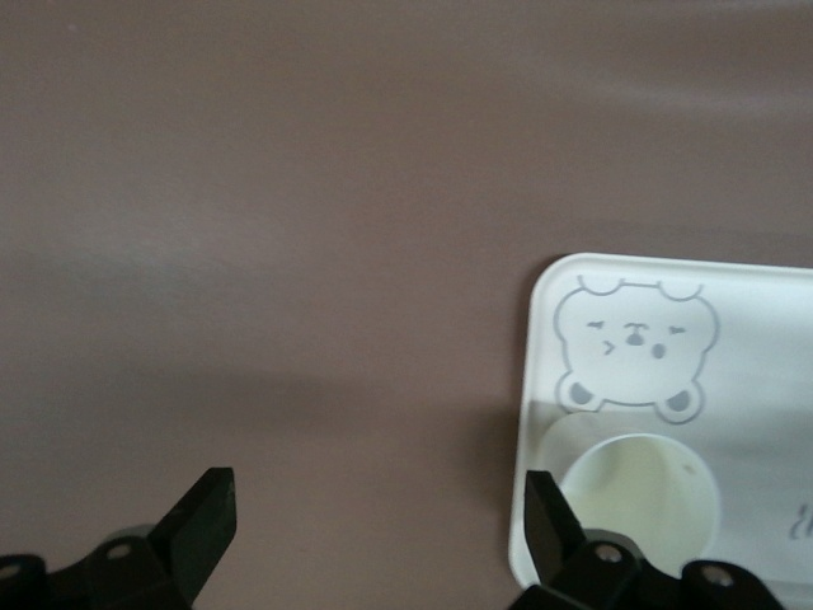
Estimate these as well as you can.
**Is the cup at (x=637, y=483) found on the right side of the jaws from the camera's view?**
yes

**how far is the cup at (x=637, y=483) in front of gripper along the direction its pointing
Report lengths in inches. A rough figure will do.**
Looks like 6in.

